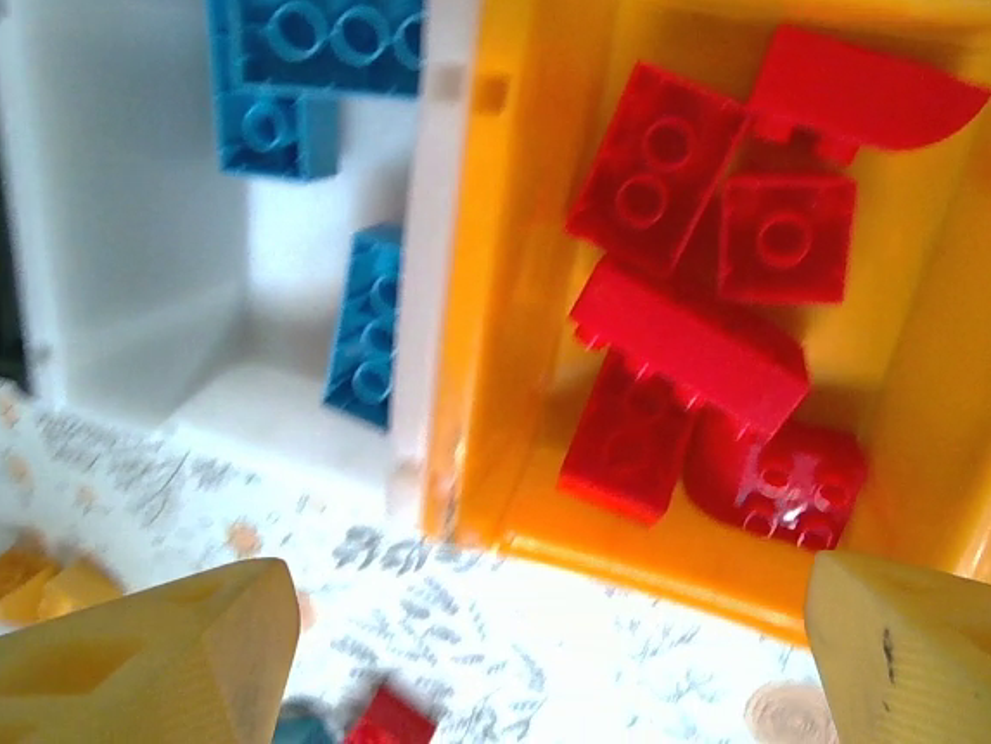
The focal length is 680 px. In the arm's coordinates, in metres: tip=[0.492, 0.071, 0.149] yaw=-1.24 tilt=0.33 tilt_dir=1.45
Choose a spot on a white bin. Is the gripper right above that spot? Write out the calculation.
White bin: at (142, 296)
Where the gripper would land: (649, 362)
Error right in the picture ≈ -0.151 m
Error up in the picture ≈ 0.012 m
Picture right, in the arm's axes = (cos(yaw), sin(yaw)) = (cos(-1.24), sin(-1.24)) = (0.325, -0.946)
Picture up, in the arm's axes = (-sin(yaw), cos(yaw)) = (0.946, 0.325)
Move = error right × picture right + error up × picture up = -0.151 × (0.325, -0.946) + 0.012 × (0.946, 0.325) = (-0.038, 0.147) m
New position = tip + move = (0.492, 0.071) + (-0.038, 0.147) = (0.454, 0.218) m
Distance to move = √((-0.038)² + 0.147²) = 0.152 m
Lined up (within 0.02 m)? 0.152 ≥ 0.02, so no
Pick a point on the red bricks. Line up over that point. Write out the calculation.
Red bricks: at (677, 348)
Where the gripper would land: (649, 362)
Error right in the picture ≈ 0.008 m
Error up in the picture ≈ 0.004 m
Picture right, in the arm's axes = (cos(yaw), sin(yaw)) = (cos(-1.24), sin(-1.24)) = (0.325, -0.946)
Picture up, in the arm's axes = (-sin(yaw), cos(yaw)) = (0.946, 0.325)
Move = error right × picture right + error up × picture up = 0.008 × (0.325, -0.946) + 0.004 × (0.946, 0.325) = (0.006, -0.006) m
New position = tip + move = (0.492, 0.071) + (0.006, -0.006) = (0.498, 0.065) m
Distance to move = √(0.006² + (-0.006)²) = 0.008 m
Lined up before moving (within 0.02 m)? 0.008 < 0.02, so yes
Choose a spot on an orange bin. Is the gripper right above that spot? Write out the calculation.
Orange bin: at (471, 348)
Where the gripper would land: (649, 362)
Error right in the picture ≈ -0.032 m
Error up in the picture ≈ 0.015 m
Picture right, in the arm's axes = (cos(yaw), sin(yaw)) = (cos(-1.24), sin(-1.24)) = (0.325, -0.946)
Picture up, in the arm's axes = (-sin(yaw), cos(yaw)) = (0.946, 0.325)
Move = error right × picture right + error up × picture up = -0.032 × (0.325, -0.946) + 0.015 × (0.946, 0.325) = (0.004, 0.035) m
New position = tip + move = (0.492, 0.071) + (0.004, 0.035) = (0.496, 0.106) m
Distance to move = √(0.004² + 0.035²) = 0.035 m
Lined up (within 0.02 m)? 0.035 ≥ 0.02, so no
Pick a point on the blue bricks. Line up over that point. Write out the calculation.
Blue bricks: at (315, 35)
Where the gripper would land: (649, 362)
Error right in the picture ≈ -0.088 m
Error up in the picture ≈ 0.084 m
Picture right, in the arm's axes = (cos(yaw), sin(yaw)) = (cos(-1.24), sin(-1.24)) = (0.325, -0.946)
Picture up, in the arm's axes = (-sin(yaw), cos(yaw)) = (0.946, 0.325)
Move = error right × picture right + error up × picture up = -0.088 × (0.325, -0.946) + 0.084 × (0.946, 0.325) = (0.051, 0.111) m
New position = tip + move = (0.492, 0.071) + (0.051, 0.111) = (0.543, 0.182) m
Distance to move = √(0.051² + 0.111²) = 0.122 m
Lined up before moving (within 0.02 m)? 0.122 ≥ 0.02, so no
